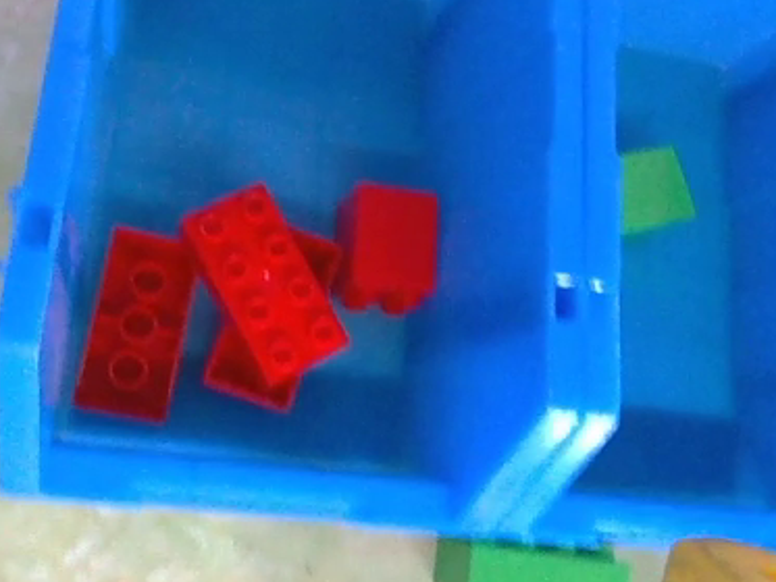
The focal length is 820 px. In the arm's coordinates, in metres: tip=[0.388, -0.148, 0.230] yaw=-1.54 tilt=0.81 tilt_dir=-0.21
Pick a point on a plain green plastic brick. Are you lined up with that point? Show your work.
Plain green plastic brick: pixel (500, 574)
Spot straight below the gripper: (183, 505)
Gap right in the picture ≈ 0.114 m
Gap up in the picture ≈ -0.024 m
Picture right, in the arm's axes = (cos(yaw), sin(yaw)) = (cos(-1.54), sin(-1.54)) = (0.031, -1.000)
Picture up, in the arm's axes = (-sin(yaw), cos(yaw)) = (1.000, 0.031)
Move = gap right · picture right + gap up · picture up = 0.114 · (0.031, -1.000) + (-0.024) · (1.000, 0.031) = (-0.020, -0.115) m
Target = tip + move = (0.388, -0.148) + (-0.020, -0.115) = (0.368, -0.263) m
Distance to move = √((-0.020)² + (-0.115)²) = 0.117 m
Lined up (within 0.02 m)? 0.117 ≥ 0.02, so no
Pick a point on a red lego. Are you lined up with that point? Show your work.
Red lego: pixel (134, 344)
Spot straight below the gripper: (183, 505)
Gap right in the picture ≈ -0.016 m
Gap up in the picture ≈ 0.054 m
Picture right, in the arm's axes = (cos(yaw), sin(yaw)) = (cos(-1.54), sin(-1.54)) = (0.031, -1.000)
Picture up, in the arm's axes = (-sin(yaw), cos(yaw)) = (1.000, 0.031)
Move = gap right · picture right + gap up · picture up = -0.016 · (0.031, -1.000) + 0.054 · (1.000, 0.031) = (0.054, 0.018) m
Target = tip + move = (0.388, -0.148) + (0.054, 0.018) = (0.442, -0.130) m
Distance to move = √(0.054² + 0.018²) = 0.057 m
Lined up (within 0.02 m)? 0.057 ≥ 0.02, so no
